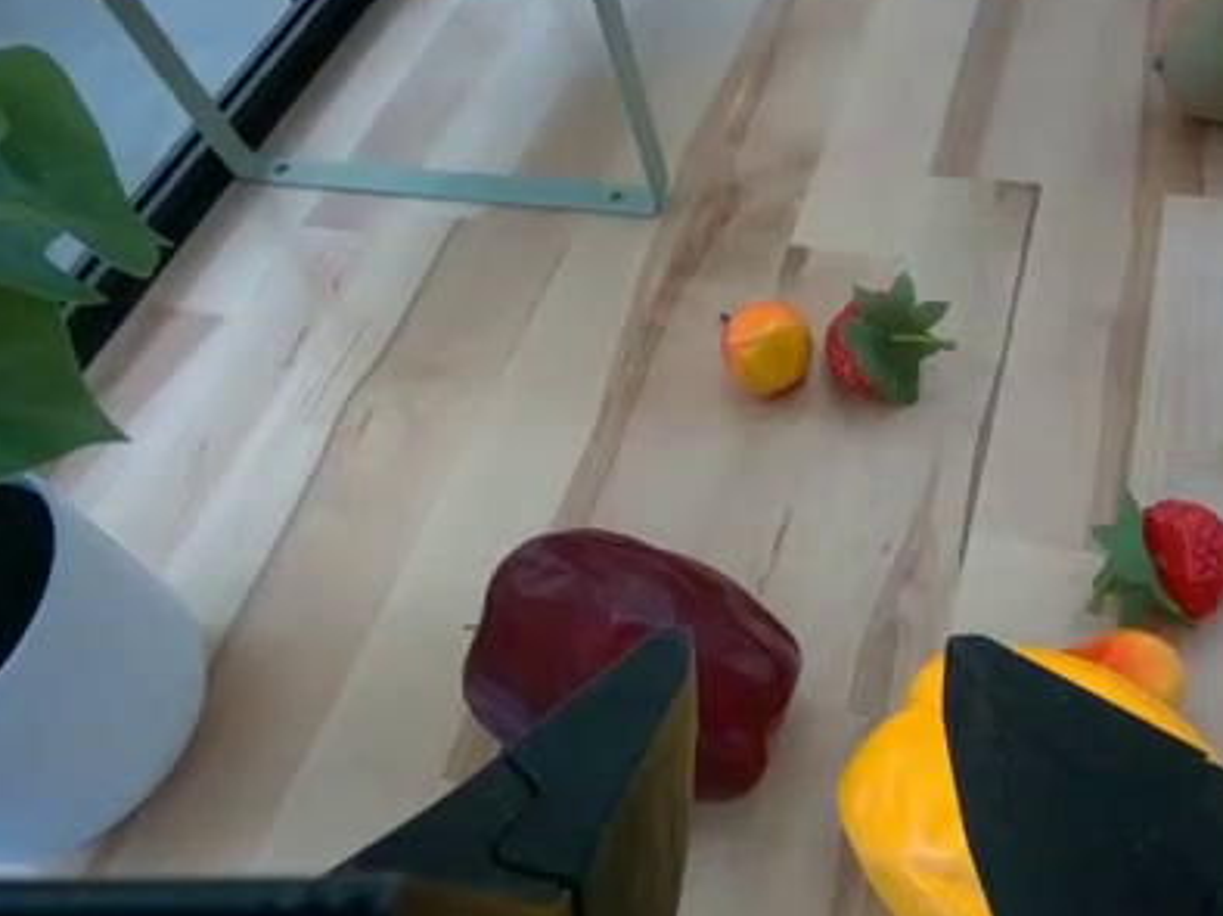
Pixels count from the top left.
If a robot cleared objects in order of distance from the camera, nearest first, would the small orange fruit at (765, 343) be cleared before the yellow pepper at (895, 787)?
A. no
B. yes
A.
Assuming the small orange fruit at (765, 343) and the yellow pepper at (895, 787) were identical in real size, which would cover more pixels, the yellow pepper at (895, 787) or the small orange fruit at (765, 343)?
A. the yellow pepper
B. the small orange fruit
A.
